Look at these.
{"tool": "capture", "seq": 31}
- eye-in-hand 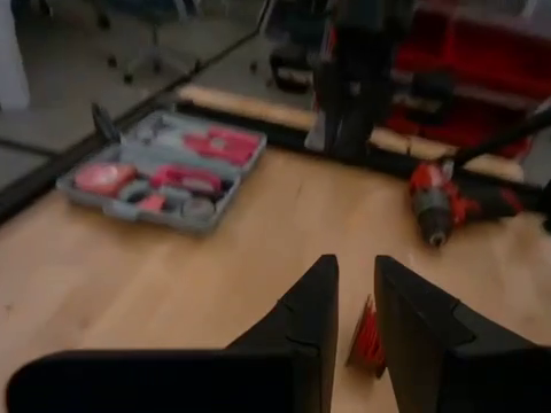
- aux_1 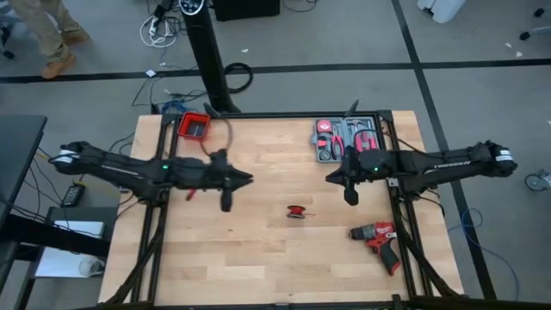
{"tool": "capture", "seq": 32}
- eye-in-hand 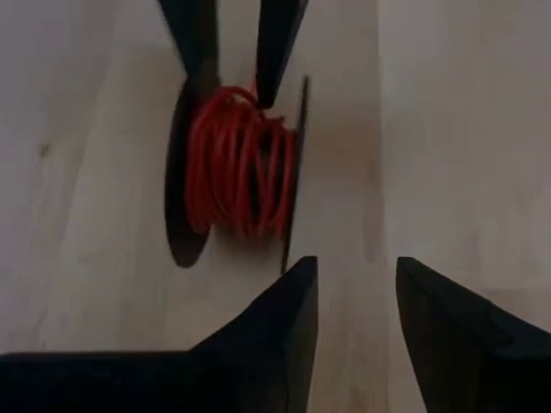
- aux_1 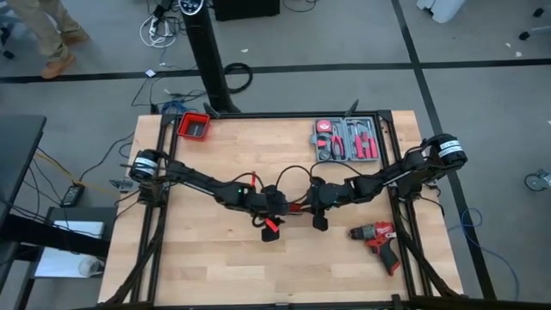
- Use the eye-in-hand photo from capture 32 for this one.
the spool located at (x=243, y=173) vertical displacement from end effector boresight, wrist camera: Up: 0.027 m
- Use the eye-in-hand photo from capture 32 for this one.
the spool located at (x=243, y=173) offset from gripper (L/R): Left: 0.035 m
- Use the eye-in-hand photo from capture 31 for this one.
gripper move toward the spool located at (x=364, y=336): Right: 0.028 m, down: 0.183 m, forward: 0.199 m
